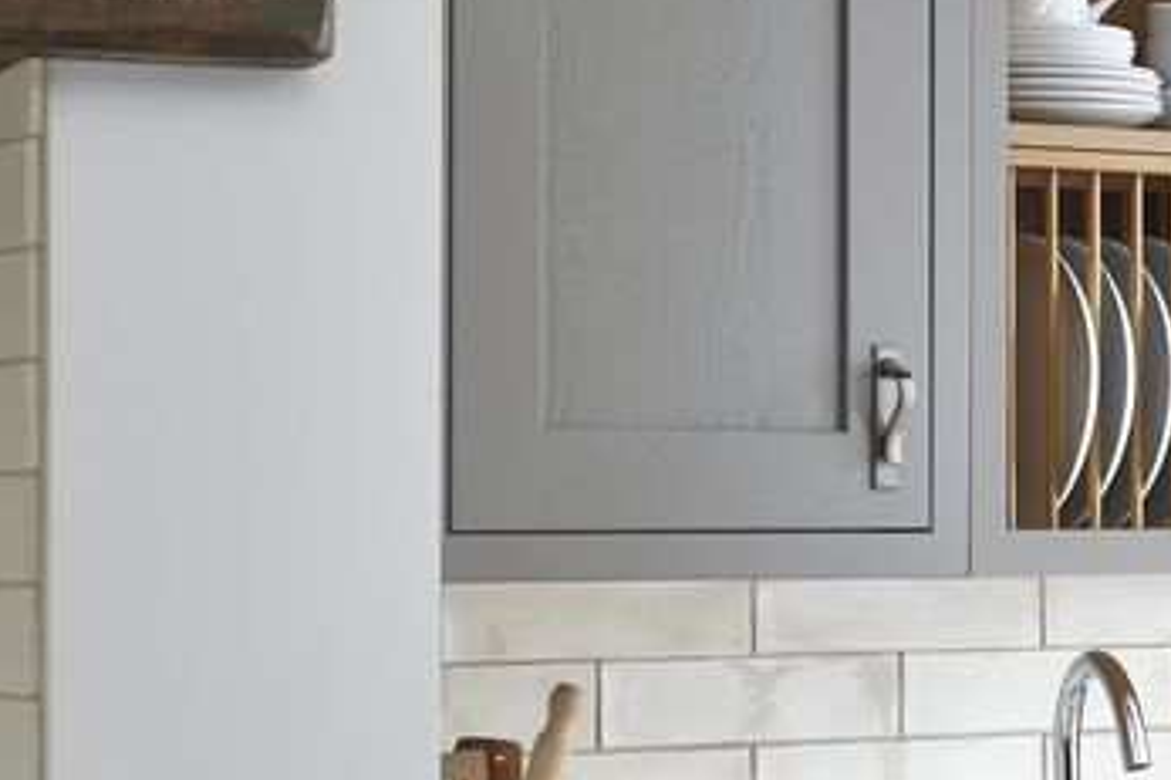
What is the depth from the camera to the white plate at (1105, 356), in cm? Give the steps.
Opposite edges: (1078, 242), (1100, 510)
Real span across the view ≈ 24.7 cm
Span in the image = sqrt((1100 - 1078)^2 + (510 - 242)^2) = 269 px
Focal length ≈ 3900 px
Depth = focal length * real span / span in the image = 3900 * 24.7 / 269 = 358.1 cm
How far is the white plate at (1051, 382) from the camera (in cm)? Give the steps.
Opposite edges: (1051, 238), (1051, 530)
Real span across the view ≈ 26.6 cm
Span in the image = 530 - 238 = 292 px
Depth = focal length * real span / span in the image = 3900 * 26.6 / 292 = 355.3 cm
